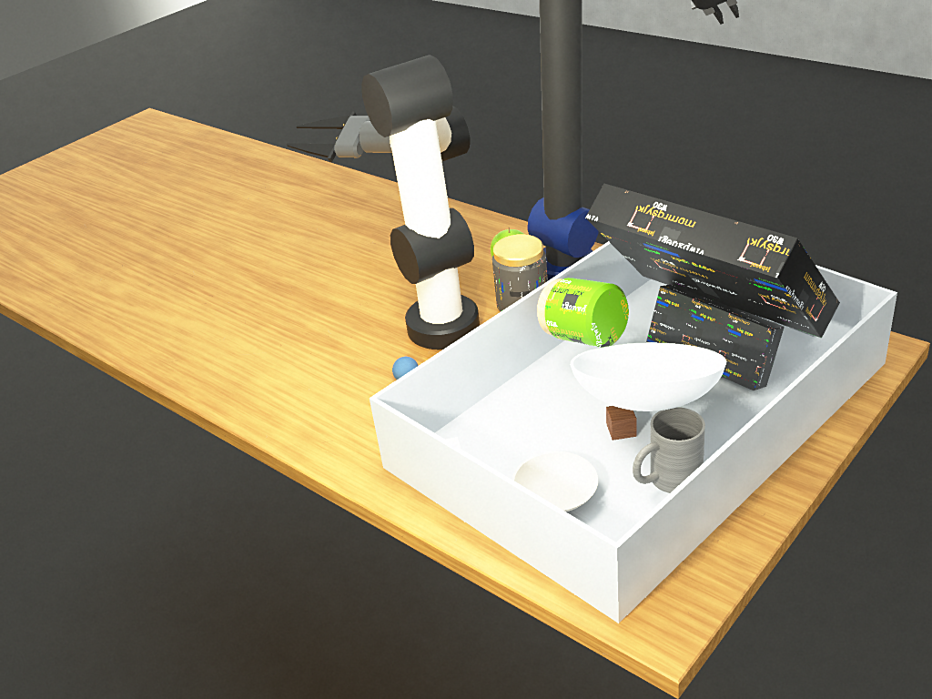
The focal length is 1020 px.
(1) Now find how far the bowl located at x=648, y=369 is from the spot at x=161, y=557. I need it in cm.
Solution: My estimate is 140 cm.
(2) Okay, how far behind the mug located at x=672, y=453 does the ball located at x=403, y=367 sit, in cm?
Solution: About 26 cm further away.
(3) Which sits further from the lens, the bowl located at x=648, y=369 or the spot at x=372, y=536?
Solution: My answer is the spot at x=372, y=536.
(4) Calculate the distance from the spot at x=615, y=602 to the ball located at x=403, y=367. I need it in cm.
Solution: approx 52 cm
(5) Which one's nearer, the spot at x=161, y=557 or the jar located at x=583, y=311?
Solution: The jar located at x=583, y=311, by the look of it.
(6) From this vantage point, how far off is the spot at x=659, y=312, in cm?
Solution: Close to 149 cm.
